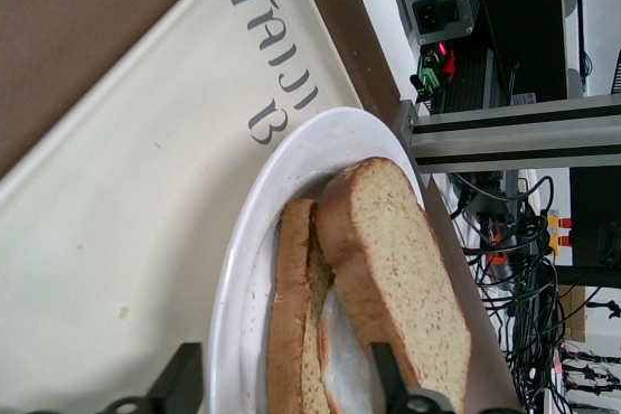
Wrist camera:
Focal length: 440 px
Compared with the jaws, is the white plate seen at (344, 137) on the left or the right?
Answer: It's right for the white plate seen at (344, 137).
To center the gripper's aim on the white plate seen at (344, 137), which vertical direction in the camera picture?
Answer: The gripper should go up.
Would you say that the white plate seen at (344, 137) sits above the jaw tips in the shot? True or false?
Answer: True.
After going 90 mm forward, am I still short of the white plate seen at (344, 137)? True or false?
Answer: false
